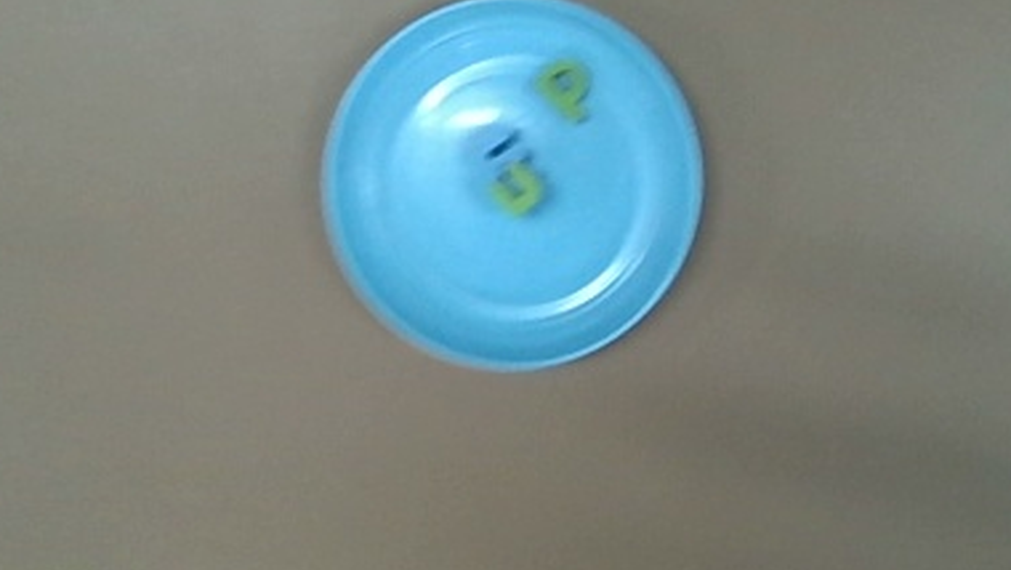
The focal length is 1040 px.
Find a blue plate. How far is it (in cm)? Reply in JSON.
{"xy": [514, 150], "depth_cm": 55.9}
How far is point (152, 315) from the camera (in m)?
0.610
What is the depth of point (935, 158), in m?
0.554
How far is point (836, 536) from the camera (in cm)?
58.6
